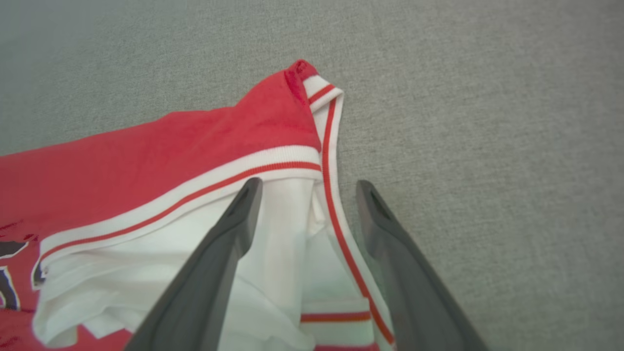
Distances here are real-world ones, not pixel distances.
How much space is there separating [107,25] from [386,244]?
0.319 meters

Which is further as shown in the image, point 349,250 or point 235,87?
point 235,87

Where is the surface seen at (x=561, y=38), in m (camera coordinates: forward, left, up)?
(0.138, -0.156, 0.083)

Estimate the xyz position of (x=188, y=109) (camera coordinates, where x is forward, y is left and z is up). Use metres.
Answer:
(0.159, 0.082, 0.043)

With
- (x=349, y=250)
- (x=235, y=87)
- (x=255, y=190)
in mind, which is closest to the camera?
(x=255, y=190)

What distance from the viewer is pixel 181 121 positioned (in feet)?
0.490

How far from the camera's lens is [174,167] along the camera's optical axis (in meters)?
0.138

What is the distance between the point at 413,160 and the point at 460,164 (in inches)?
0.93

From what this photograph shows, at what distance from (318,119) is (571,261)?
0.140m

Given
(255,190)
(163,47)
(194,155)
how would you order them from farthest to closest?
(163,47) > (194,155) > (255,190)

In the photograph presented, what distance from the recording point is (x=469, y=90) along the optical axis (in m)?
0.134

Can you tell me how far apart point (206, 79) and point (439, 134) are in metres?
0.155

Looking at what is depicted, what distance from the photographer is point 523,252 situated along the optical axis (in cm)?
10.6

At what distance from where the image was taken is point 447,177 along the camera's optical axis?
0.396 feet

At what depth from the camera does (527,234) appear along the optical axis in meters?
0.108

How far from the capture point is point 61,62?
21.7cm

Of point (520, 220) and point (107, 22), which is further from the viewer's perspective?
point (107, 22)

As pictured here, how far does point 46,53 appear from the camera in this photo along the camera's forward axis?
23.3 cm

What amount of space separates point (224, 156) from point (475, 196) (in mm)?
131

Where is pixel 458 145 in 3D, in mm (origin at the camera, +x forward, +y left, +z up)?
(125, -79, 15)

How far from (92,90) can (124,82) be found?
0.105ft

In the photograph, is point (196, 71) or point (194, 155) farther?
point (196, 71)

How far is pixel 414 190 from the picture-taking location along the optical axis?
0.397 feet
